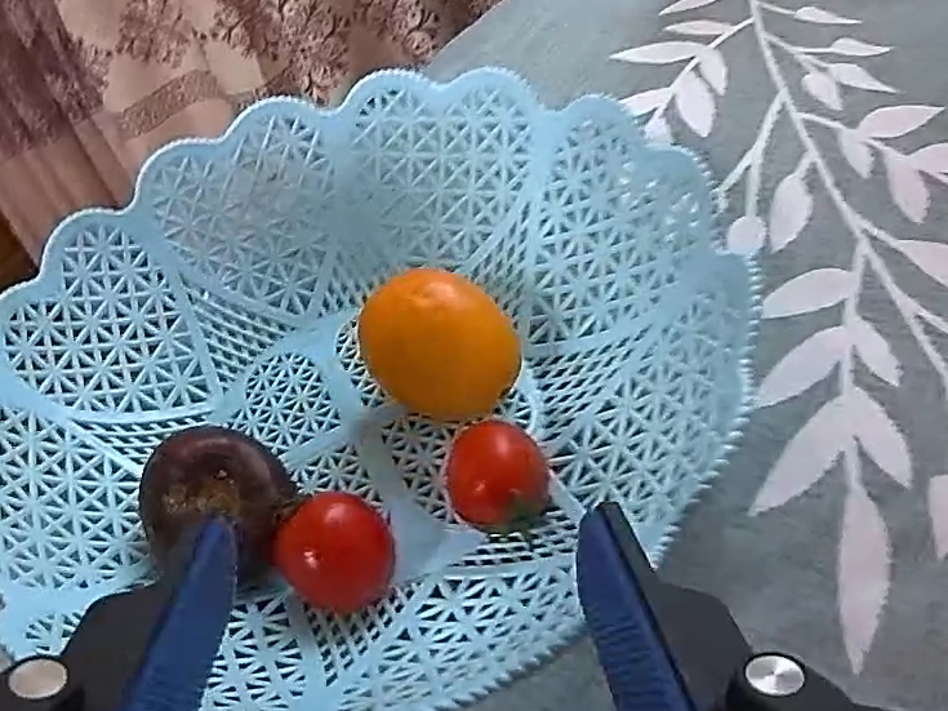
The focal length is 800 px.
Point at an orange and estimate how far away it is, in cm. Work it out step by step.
Pixel: (437, 338)
Opposite edges: (380, 286), (496, 403)
Size in pixels = sqrt((496 - 380)^2 + (403 - 286)^2) = 165 px
True size ≈ 4.4 cm
Depth = focal length * true size / size in pixels = 800 * 4.4 / 165 = 21.3 cm
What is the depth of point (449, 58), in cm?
36.8
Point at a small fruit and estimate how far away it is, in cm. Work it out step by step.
Pixel: (494, 479)
Opposite edges: (497, 421), (497, 529)
Size in pixels = 529 - 421 = 108 px
True size ≈ 2.6 cm
Depth = focal length * true size / size in pixels = 800 * 2.6 / 108 = 19.3 cm
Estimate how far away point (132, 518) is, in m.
0.21
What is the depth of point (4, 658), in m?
0.21
